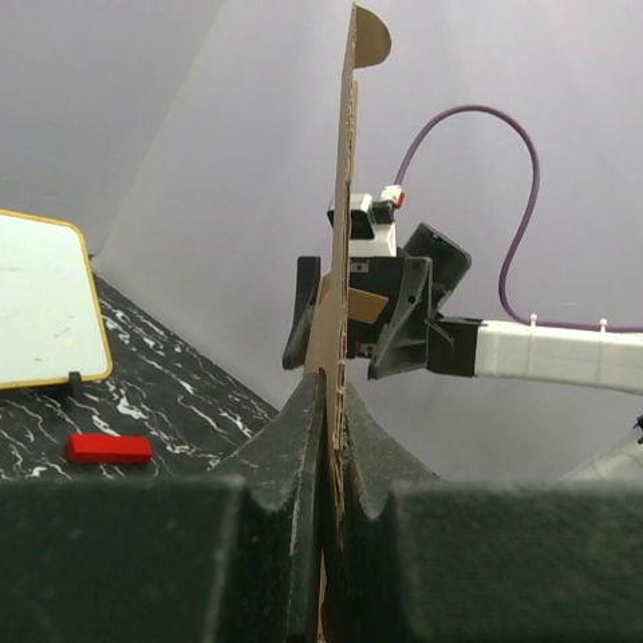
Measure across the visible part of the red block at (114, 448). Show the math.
Physical span ≈ 8.7 cm
Opposite edges: (68, 448), (150, 448)
Span in the image = 150 - 68 = 82 px
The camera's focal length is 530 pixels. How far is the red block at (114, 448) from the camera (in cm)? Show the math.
Depth = focal length × physical span / span in the image = 530 × 8.7 / 82 = 56.2 cm
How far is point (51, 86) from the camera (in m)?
0.687
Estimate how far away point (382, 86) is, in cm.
79.1
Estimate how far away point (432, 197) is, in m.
0.799
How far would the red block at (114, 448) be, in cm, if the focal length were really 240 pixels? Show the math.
Depth = focal length × physical span / span in the image = 240 × 8.7 / 82 = 25.5 cm
